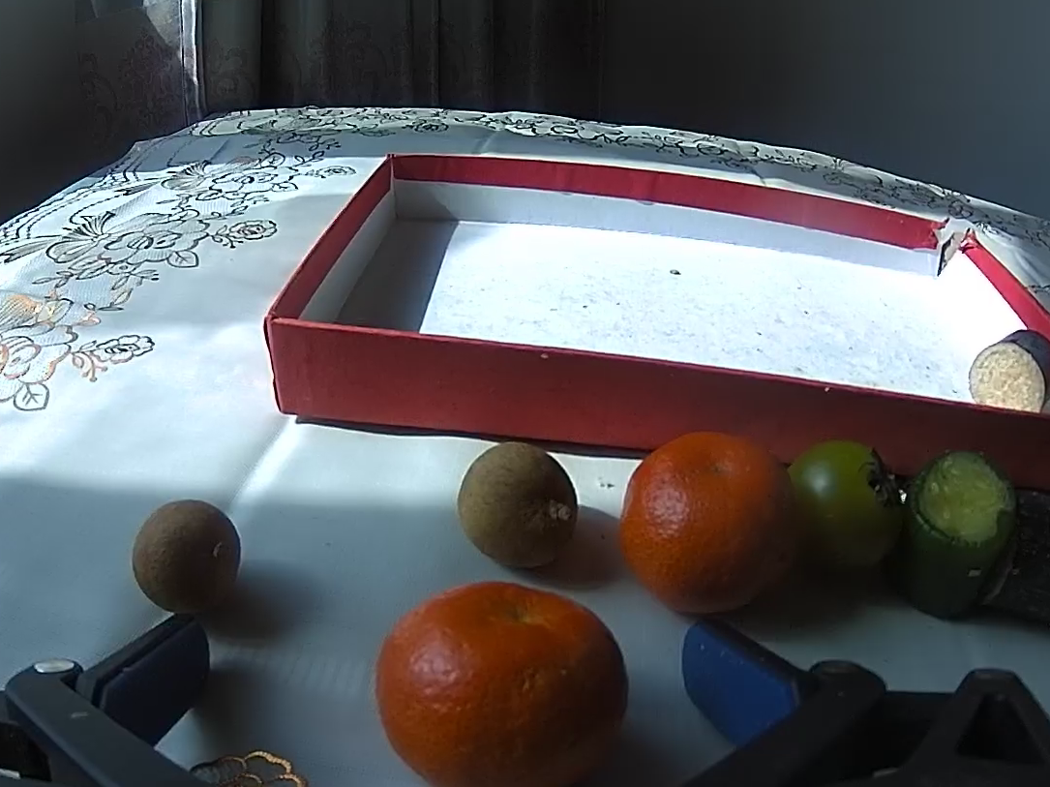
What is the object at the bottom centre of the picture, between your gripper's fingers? It is an orange citrus fruit, like a mandarin.
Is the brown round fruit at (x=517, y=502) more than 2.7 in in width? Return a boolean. false
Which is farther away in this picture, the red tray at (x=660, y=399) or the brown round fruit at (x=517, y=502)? red tray
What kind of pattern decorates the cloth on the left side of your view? Floral
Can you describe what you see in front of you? I see a shallow red box with a white inside on a pale cloth, lit by patches of bright sunlight. In front of it are two orange citrus fruits, two round brown fruits, a green tomato-like fruit and a cut green vegetable, and a cut piece with a pale face is in the box's right corner. My gripper's dark fingers with blue tips show at the bottom of the view.
